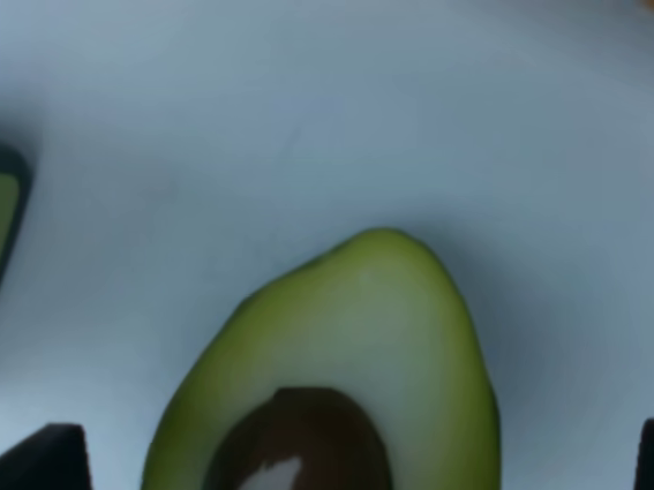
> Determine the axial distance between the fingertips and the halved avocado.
0.4 inches or so.
